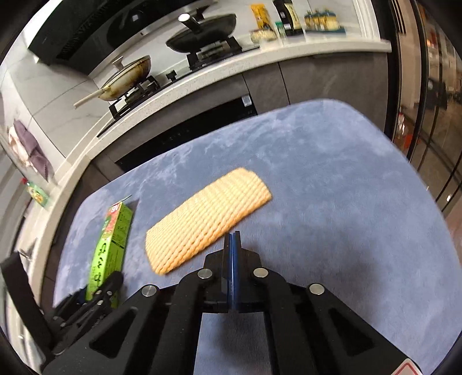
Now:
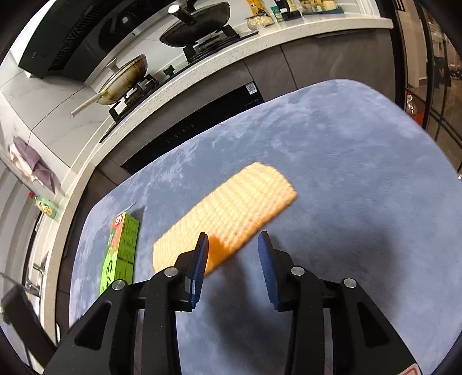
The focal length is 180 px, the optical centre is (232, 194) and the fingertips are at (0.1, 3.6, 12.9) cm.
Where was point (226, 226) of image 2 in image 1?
[211, 217]
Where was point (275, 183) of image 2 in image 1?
[254, 185]
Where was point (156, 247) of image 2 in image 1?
[148, 234]
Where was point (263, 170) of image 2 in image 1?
[246, 174]
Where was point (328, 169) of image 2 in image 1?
[301, 178]
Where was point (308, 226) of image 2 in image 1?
[279, 222]
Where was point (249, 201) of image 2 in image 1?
[231, 198]
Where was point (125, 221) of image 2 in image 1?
[121, 209]
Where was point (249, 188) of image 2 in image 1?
[232, 188]
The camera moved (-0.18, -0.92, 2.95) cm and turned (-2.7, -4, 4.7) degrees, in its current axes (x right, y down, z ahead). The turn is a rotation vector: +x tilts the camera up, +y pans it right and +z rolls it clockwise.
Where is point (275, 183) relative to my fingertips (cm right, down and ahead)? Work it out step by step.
In image 1: (254, 185)
Lens distortion: small
Without the rotation = (254, 185) rotated by (2.7, 4, -4.7) degrees = (266, 174)
Shift in x = 266 - 275 = -9 px, too small to triangulate
Estimated depth ≈ 14.5 cm
Right of the camera = (x - centre x) × depth / focal length = (275 - 232) × 14.5 / 180 = 3.5 cm
Down from the camera = (y - centre y) × depth / focal length = (183 - 194) × 14.5 / 180 = -0.9 cm
Offset = (right, down, depth) - fingertips = (3.5, -0.9, 14.5) - (0.1, 3.6, 12.9) = (3.4, -4.5, 1.6) cm
Between the fingers? no
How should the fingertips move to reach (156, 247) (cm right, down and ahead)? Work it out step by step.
In image 1: (148, 234)
Lens distortion: large, but it mostly cancels out here
Without the rotation = (148, 234) rotated by (2.7, 4, -4.7) degrees = (167, 230)
Shift in y = 230 - 247 = -17 px
Pixels from centre = 230 - 194 = 36 px
Depth = (focal length × move down - pixels from centre × move ahead) / shift = (180 × (-0.92) - 36 × 2.95) / (-17) = (-165.6 - 106.2) / (-17) = -271.8 / (-17) = 16.0 cm
Right of the camera ≈ -7.5 cm
Down from the camera ≈ 5.2 cm
Offset = (right, down, depth) - fingertips = (-7.5, 5.2, 16.0) - (0.1, 3.6, 12.9) = (-7.6, 1.6, 3.1) cm
Between the fingers? no
